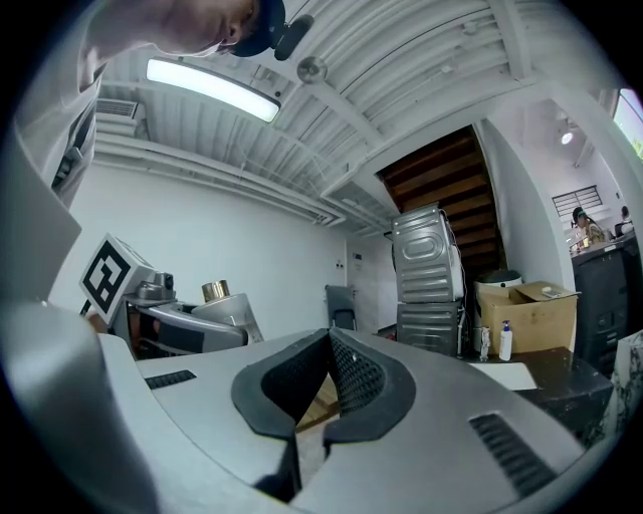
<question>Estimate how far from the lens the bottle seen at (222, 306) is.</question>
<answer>0.13 m.</answer>
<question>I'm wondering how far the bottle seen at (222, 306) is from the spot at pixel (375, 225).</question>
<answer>3.00 m.</answer>
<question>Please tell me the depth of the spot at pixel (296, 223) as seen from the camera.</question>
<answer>2.42 m.</answer>
